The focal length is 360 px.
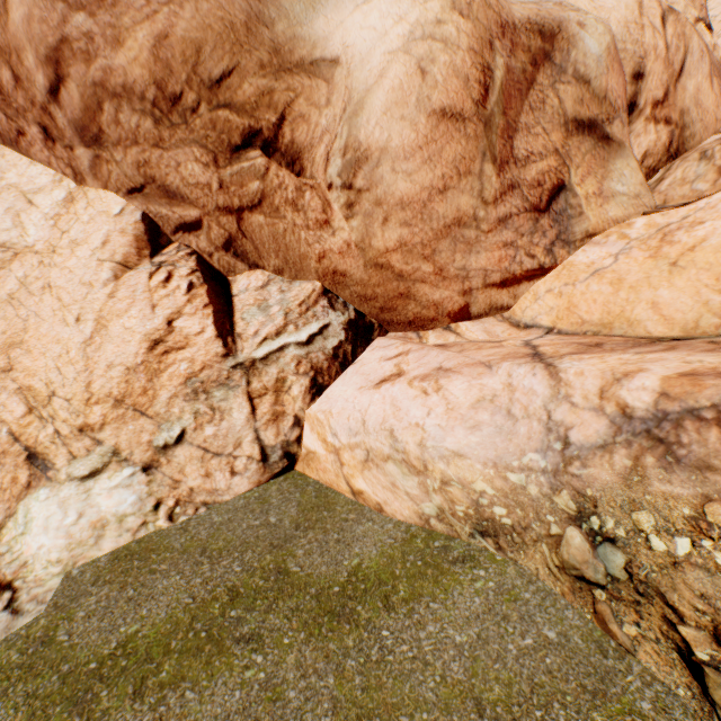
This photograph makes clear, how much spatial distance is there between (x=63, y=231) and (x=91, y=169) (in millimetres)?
1515

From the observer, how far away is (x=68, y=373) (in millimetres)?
6891

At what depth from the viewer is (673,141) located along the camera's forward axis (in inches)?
392

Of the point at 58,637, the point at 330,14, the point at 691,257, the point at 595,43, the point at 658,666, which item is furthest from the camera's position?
the point at 595,43

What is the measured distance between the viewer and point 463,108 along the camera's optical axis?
263 inches

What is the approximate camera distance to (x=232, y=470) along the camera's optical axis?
22.7 ft

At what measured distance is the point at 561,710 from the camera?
11.7ft

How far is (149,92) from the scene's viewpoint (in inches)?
281

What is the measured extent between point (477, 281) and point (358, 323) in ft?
9.60

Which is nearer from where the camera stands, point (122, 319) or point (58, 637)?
point (58, 637)

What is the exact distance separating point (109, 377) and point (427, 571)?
21.5 ft

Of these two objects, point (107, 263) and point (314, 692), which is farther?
point (107, 263)

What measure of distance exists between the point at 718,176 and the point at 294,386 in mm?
10278

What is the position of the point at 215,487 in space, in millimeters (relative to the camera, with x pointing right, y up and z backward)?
(-2748, -2406, -6844)

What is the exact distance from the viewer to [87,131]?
7.50 m

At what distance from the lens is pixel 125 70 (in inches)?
277

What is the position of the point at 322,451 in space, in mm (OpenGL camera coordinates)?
(-737, -1771, -7039)

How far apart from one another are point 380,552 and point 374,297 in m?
5.45

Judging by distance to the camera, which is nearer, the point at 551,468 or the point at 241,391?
the point at 551,468

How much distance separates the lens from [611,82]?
27.2 feet

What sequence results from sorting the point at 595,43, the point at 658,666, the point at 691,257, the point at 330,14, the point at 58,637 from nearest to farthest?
the point at 658,666 < the point at 58,637 < the point at 691,257 < the point at 330,14 < the point at 595,43

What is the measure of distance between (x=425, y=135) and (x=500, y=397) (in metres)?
5.04

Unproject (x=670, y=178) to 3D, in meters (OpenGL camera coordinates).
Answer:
(7.81, 4.58, -9.07)
